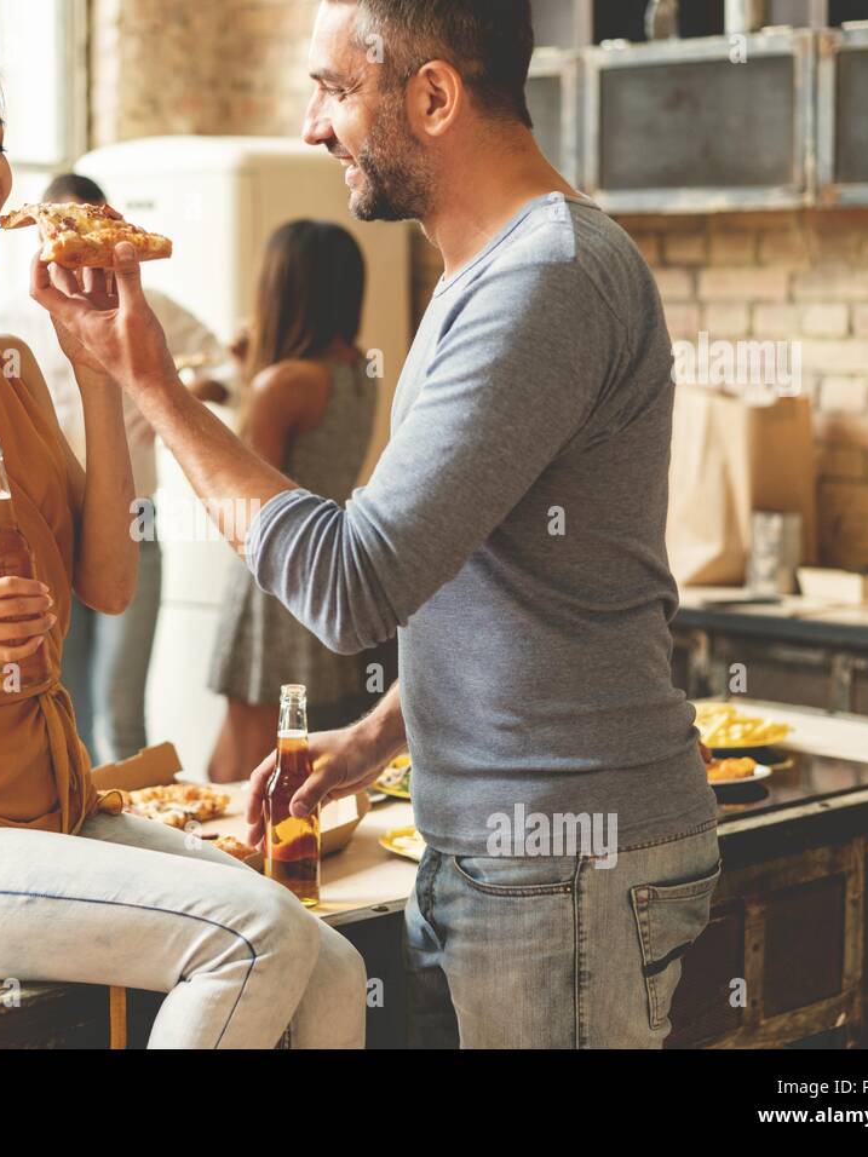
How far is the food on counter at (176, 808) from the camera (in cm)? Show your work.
Edges: (123, 797), (227, 812)
Physical span ≈ 14.7 cm
Apparent span = √((227 - 123)² + (812 - 797)²) = 105 px
Focal length ≈ 1890 px
Depth = focal length × physical span / apparent span = 1890 × 14.7 / 105 = 264.6 cm
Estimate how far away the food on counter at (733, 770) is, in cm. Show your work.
Edges: (706, 770), (759, 766)
Physical span ≈ 7.9 cm
Apparent span = √((759 - 706)² + (770 - 766)²) = 53 px
Depth = focal length × physical span / apparent span = 1890 × 7.9 / 53 = 281.7 cm
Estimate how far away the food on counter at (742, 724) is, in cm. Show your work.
Edges: (695, 726), (789, 727)
Physical span ≈ 15.2 cm
Apparent span = √((789 - 695)² + (727 - 726)²) = 94 px
Depth = focal length × physical span / apparent span = 1890 × 15.2 / 94 = 305.6 cm
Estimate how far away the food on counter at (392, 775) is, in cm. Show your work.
Edges: (401, 754), (401, 800)
Physical span ≈ 7.0 cm
Apparent span = 800 - 754 = 46 px
Depth = focal length × physical span / apparent span = 1890 × 7.0 / 46 = 287.6 cm
